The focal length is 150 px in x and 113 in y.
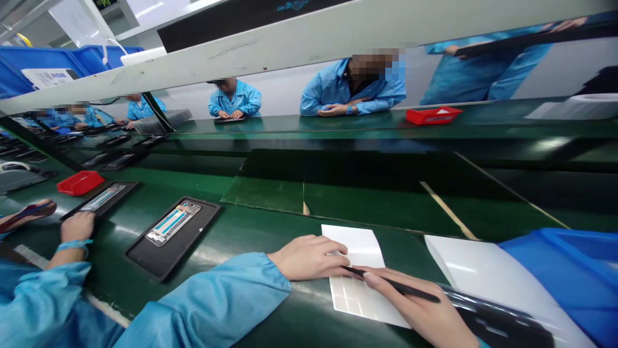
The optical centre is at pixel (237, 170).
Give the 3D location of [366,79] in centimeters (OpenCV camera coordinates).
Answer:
(72.2, -67.1, 85.4)

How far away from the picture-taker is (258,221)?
0.412m

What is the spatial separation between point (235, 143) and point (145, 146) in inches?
32.03

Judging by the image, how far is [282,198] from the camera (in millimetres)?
457

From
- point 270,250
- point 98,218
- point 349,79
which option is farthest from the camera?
point 349,79

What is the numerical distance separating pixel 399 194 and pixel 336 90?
0.854 metres

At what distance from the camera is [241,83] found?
1.210 meters

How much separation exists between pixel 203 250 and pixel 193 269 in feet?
0.170

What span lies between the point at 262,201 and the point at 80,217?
1.857 ft

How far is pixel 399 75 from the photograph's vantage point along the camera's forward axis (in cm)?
78.9

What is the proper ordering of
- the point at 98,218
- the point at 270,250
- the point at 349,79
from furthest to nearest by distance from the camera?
the point at 349,79 → the point at 98,218 → the point at 270,250

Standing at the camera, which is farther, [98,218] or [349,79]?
[349,79]

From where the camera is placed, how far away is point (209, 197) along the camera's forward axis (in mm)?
516

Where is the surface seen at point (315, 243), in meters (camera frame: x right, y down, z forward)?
(0.146, 0.180, 0.285)

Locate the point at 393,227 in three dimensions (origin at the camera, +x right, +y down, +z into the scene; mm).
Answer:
(349, 169, 342)

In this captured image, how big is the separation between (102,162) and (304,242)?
121.5cm

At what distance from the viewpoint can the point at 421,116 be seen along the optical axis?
70.1 cm

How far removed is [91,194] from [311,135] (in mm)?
1393

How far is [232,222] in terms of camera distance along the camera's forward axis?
0.425 m

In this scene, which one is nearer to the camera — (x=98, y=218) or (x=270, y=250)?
(x=270, y=250)

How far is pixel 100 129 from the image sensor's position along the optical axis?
5.898 ft

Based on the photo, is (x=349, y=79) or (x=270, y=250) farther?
(x=349, y=79)

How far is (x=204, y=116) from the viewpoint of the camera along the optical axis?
63.38 inches
